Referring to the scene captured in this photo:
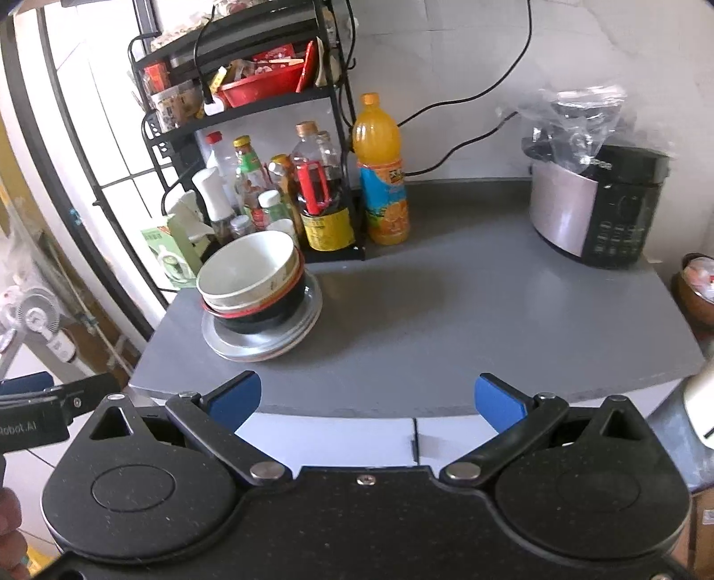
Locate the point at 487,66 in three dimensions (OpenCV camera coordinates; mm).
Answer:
(246, -465, 528)

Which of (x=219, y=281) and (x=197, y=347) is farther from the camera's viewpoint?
(x=197, y=347)

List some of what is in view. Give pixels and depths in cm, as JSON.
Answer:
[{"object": "rice cooker", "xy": [598, 205], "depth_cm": 42.0}, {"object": "orange juice bottle", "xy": [382, 178], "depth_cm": 54.9}]

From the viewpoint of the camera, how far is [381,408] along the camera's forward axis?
0.411 m

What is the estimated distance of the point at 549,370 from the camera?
1.317 ft

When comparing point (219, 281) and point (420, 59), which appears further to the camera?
point (420, 59)

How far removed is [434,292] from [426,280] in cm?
3.4

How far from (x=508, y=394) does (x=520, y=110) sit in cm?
48.3

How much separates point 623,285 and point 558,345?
220 mm

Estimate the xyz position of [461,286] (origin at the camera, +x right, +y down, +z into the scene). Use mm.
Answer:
(161, -15, 545)

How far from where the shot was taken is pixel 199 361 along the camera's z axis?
51.0 centimetres

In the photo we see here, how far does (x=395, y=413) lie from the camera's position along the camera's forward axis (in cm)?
41.4

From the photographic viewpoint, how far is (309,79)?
1.439 ft

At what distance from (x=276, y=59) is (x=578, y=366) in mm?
763

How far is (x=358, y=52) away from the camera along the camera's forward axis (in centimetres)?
53.9

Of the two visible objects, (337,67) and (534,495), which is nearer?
(534,495)

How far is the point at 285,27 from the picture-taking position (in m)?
0.475

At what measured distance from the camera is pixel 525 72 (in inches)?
20.42
